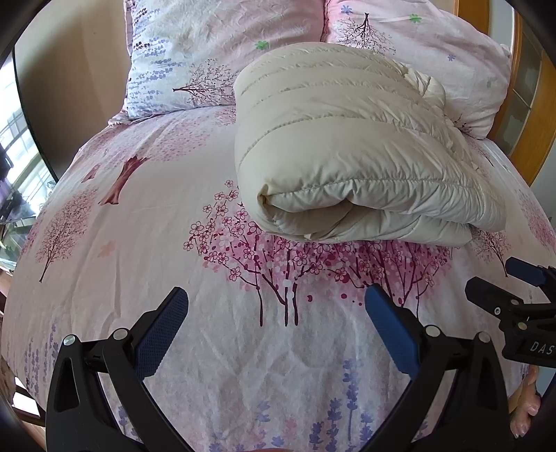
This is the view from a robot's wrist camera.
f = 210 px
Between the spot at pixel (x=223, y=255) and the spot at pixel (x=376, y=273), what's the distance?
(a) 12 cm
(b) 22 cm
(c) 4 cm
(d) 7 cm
a

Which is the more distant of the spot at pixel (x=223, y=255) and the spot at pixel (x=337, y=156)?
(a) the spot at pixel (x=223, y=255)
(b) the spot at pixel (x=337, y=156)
a

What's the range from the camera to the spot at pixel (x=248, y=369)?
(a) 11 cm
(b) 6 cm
a

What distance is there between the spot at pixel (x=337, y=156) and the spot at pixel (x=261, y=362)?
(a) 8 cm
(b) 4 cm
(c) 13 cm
c

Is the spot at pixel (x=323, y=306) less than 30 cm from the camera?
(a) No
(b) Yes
b

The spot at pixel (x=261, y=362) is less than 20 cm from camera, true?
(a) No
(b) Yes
b

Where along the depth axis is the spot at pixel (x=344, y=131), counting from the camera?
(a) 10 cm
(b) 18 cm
a

